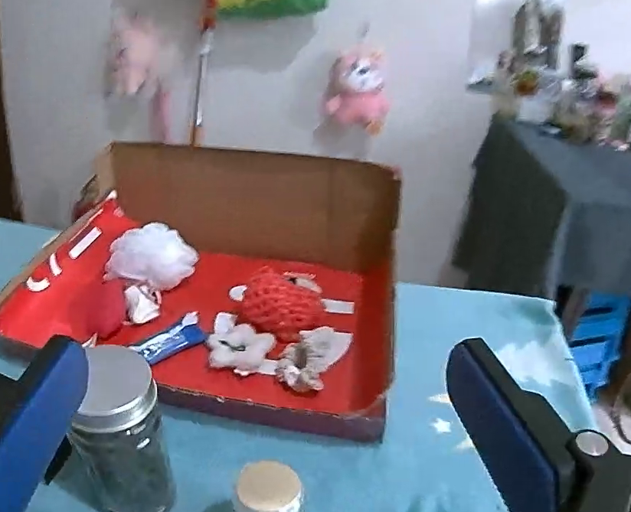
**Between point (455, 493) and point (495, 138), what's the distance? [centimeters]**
Around 117.7 cm, point to point.

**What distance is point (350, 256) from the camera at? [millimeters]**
Somewhere near 568 mm.

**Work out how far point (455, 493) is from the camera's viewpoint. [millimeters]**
Around 318 mm.

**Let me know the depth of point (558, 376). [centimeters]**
Point (558, 376) sits about 42.8 cm away.

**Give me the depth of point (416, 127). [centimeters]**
Roughly 142.1 cm from the viewpoint.

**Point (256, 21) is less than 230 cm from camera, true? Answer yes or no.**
Yes.

